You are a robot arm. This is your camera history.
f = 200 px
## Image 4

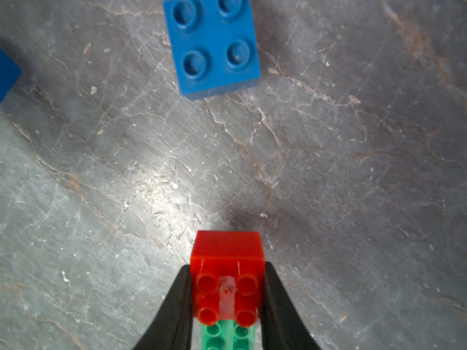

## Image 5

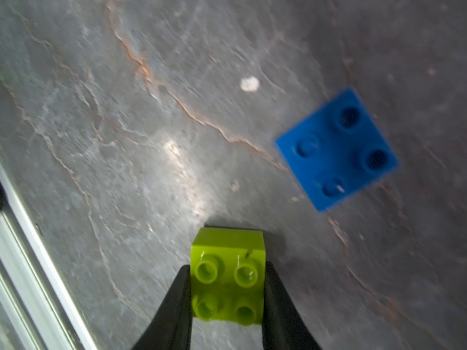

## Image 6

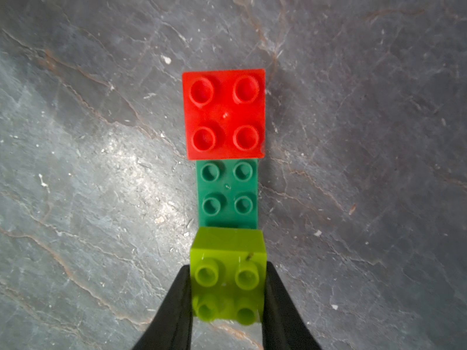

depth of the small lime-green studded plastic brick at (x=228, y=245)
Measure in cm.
8.6 cm.
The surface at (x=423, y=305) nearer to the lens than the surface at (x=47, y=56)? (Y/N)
N.
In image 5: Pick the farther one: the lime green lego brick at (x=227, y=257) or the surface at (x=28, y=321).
The surface at (x=28, y=321).
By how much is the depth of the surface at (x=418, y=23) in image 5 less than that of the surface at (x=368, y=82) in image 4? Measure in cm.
2.9 cm.
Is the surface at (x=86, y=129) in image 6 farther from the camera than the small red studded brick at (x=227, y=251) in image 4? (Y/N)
Y.
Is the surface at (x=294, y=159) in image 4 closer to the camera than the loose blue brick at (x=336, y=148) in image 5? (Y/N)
N.
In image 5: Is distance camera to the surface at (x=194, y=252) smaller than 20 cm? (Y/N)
Y.
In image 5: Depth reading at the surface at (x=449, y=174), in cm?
8.7 cm.
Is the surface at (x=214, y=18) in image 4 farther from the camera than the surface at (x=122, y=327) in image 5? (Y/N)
N.
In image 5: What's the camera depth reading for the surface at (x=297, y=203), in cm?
9.7 cm.
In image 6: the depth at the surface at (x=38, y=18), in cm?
9.9 cm.
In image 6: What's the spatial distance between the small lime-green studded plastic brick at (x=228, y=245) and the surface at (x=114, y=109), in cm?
9.6 cm.
